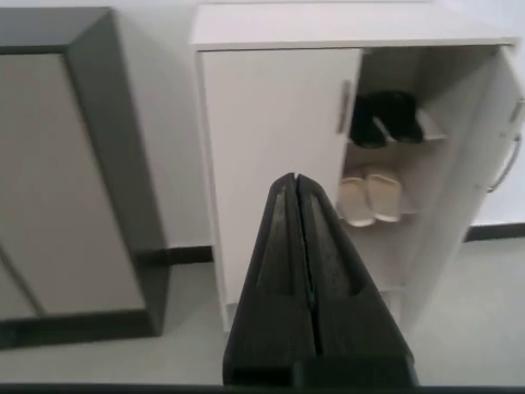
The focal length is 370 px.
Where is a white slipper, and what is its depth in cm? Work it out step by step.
Pixel: (383, 186)
Edges: (366, 194), (400, 194)
Apparent size = 400 − 366 = 34 px
Actual size ≈ 8.3 cm
Depth = focal length × actual size ÷ apparent size = 370 × 8.3 ÷ 34 = 90.3 cm
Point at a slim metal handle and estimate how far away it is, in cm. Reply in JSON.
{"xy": [347, 82], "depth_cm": 56.9}
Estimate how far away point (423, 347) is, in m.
1.00
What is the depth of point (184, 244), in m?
1.15
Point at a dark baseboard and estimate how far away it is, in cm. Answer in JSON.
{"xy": [7, 334], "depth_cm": 94.8}
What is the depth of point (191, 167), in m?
0.97
